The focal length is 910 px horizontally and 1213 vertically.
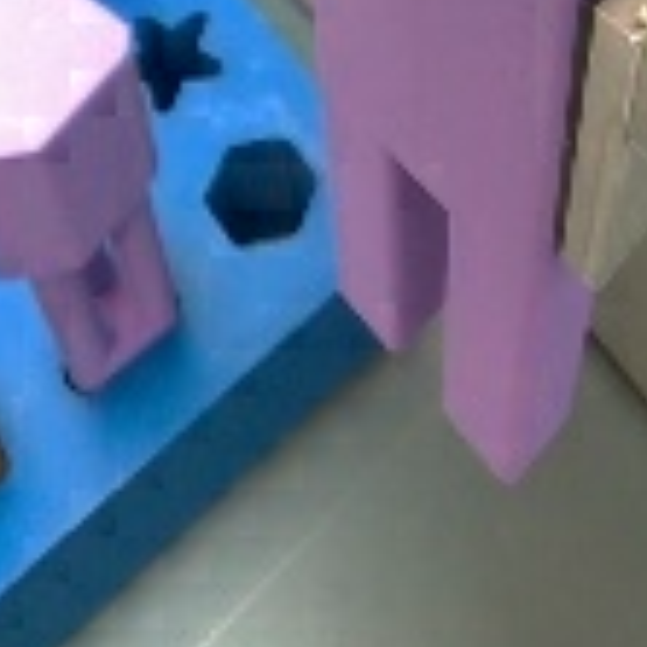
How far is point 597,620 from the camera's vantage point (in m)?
0.33

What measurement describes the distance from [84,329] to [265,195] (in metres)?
0.10

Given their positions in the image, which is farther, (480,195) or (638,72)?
(480,195)

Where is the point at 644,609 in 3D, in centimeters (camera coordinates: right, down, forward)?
(11.9, 7.9, 33.0)

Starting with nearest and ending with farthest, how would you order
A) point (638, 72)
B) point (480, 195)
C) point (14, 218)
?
1. point (638, 72)
2. point (480, 195)
3. point (14, 218)

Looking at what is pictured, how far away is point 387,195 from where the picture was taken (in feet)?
0.53

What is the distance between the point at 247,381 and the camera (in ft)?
1.08

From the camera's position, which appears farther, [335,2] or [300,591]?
[300,591]

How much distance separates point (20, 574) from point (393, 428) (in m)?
0.14

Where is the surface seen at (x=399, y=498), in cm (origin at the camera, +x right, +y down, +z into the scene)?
(3.0, 5.1, 35.5)

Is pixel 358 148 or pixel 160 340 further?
pixel 160 340

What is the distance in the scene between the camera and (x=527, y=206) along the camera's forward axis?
0.424ft

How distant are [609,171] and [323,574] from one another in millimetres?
249

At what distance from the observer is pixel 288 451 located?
0.37 metres

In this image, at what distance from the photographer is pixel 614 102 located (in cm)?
10.6

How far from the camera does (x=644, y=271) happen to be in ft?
1.16

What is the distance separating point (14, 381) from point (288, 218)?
12.2cm

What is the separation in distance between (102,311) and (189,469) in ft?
0.17

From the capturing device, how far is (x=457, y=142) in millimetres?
135

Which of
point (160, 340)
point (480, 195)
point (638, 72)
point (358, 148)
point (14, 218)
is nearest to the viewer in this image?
point (638, 72)

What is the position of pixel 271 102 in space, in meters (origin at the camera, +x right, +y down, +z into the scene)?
(-0.021, -0.068, 0.375)

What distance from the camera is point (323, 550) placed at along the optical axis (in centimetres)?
34.9

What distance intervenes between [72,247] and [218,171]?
10.6cm
